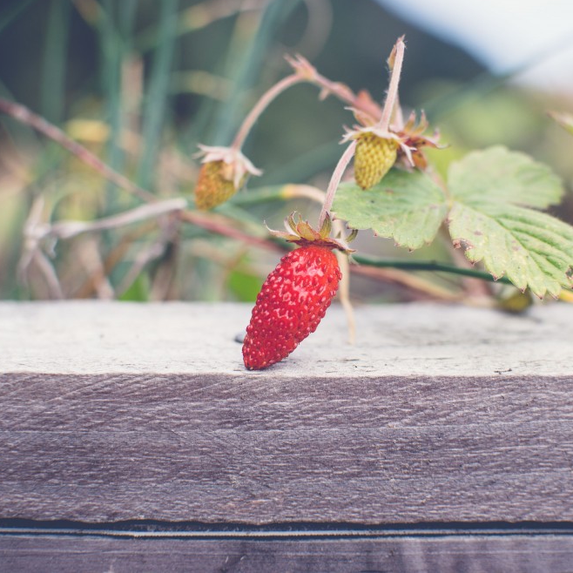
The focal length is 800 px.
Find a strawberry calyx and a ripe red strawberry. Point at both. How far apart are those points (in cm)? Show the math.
Strawberry calyx: at (312, 234), depth ≈ 11.5 cm
Ripe red strawberry: at (293, 297), depth ≈ 11.0 cm
Offset across the image ≈ 0.9 cm
Depth offset = 11.5 - 11.0 = 0.5 cm
Total distance = √(offset across the image² + depth offset²) = √(0.9² + 0.5²) = 1.0 cm
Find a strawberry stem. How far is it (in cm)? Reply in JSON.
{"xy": [392, 85], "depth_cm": 12.1}
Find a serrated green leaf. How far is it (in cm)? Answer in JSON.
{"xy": [512, 220], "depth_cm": 13.2}
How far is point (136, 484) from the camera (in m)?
0.108
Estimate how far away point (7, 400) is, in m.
0.108
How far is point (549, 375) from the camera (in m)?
0.109
